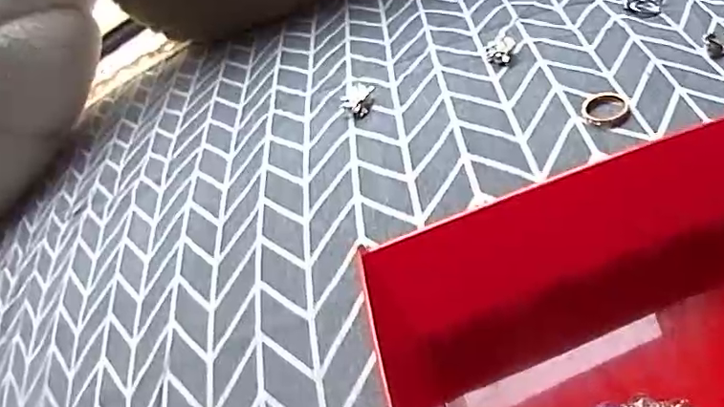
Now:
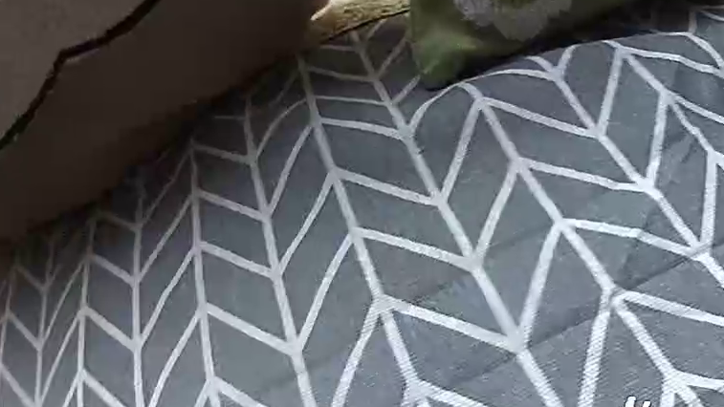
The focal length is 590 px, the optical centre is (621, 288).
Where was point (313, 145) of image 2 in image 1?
out of view
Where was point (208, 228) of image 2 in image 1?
[354, 17]
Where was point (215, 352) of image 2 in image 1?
[352, 49]
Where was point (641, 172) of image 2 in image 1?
out of view
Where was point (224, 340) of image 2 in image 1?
[357, 45]
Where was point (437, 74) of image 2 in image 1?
out of view
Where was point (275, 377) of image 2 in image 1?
[377, 51]
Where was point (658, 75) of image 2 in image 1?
out of view
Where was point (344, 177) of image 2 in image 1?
out of view
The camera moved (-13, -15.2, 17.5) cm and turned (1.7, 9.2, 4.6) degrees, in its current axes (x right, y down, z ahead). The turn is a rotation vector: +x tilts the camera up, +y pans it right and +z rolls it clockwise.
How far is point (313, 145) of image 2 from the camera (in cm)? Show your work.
Match in image 1: out of view, so can't triangulate
Depth by eye ~ 18.5 cm
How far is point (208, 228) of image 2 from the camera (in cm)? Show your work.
Match in image 1: (354, 17)
Lens distortion: too large to triangulate
Depth by eye ~ 16.6 cm
